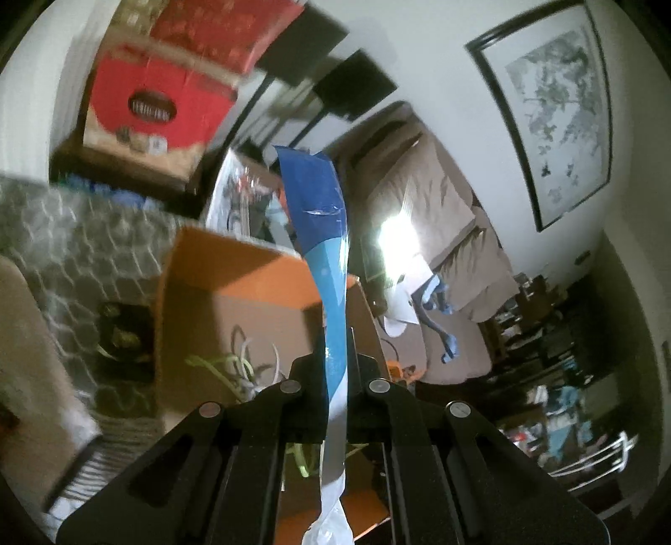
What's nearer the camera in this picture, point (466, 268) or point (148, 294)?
point (148, 294)
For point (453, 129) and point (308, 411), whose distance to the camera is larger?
point (453, 129)
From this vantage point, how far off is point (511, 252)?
about 73.3 in
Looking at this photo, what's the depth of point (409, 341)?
about 37.9 in
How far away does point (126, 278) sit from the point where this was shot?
about 8.2 in
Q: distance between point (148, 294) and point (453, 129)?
about 49.5 in
